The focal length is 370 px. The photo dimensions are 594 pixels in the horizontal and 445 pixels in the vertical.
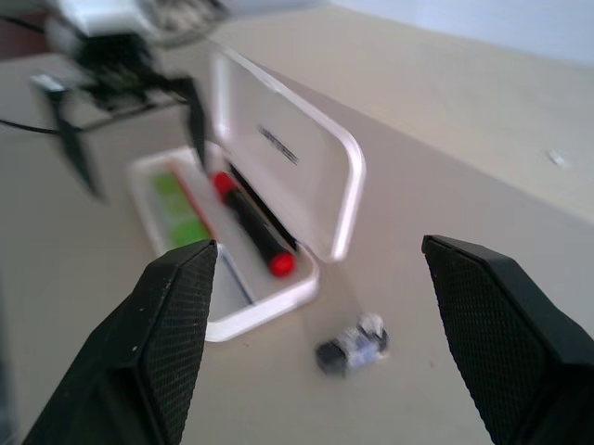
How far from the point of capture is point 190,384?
77 mm

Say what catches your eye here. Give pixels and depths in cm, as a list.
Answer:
- block [352,349]: 19.0 cm

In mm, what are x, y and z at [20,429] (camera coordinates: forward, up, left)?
(179, -103, 135)

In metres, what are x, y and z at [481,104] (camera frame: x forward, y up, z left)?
(0.457, 0.148, -0.235)

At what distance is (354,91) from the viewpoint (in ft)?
1.615

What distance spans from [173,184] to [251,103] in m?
0.097

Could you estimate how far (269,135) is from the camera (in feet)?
0.856

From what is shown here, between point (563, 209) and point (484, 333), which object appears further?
point (563, 209)

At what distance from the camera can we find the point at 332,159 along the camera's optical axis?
0.200 meters

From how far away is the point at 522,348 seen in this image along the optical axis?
6.2cm

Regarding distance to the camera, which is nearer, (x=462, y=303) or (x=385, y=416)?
(x=462, y=303)

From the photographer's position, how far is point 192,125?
0.899 ft

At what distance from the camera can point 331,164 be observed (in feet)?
0.666

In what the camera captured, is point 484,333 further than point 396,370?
No

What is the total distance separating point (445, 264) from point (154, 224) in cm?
24.7

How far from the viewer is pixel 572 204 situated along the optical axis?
0.302m

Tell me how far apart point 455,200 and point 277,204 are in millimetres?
154

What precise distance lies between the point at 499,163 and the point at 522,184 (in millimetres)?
36
